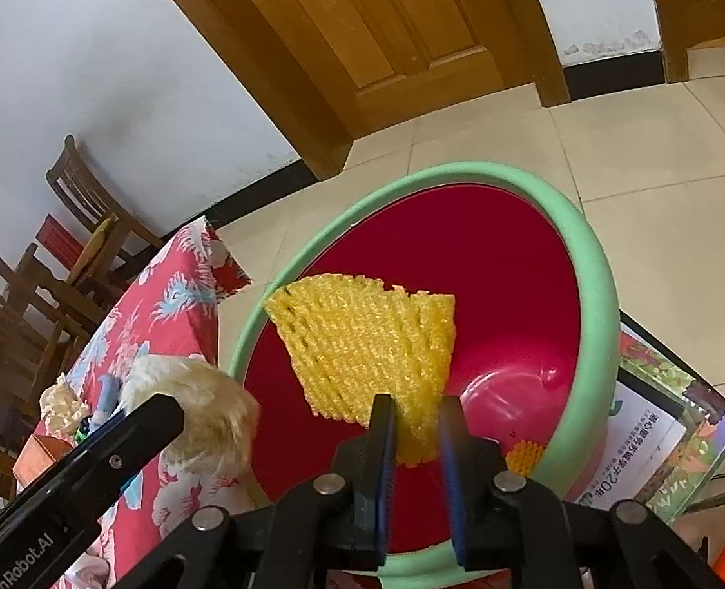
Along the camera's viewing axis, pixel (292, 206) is 1556 millimetres out.
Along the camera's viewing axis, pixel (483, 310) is 349 millimetres out.
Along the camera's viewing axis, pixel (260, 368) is 282 millimetres out.
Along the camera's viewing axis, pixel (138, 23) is 1010 millimetres out.
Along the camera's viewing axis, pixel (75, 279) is 1531 millimetres out.
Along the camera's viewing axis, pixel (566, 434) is 122 millimetres out.
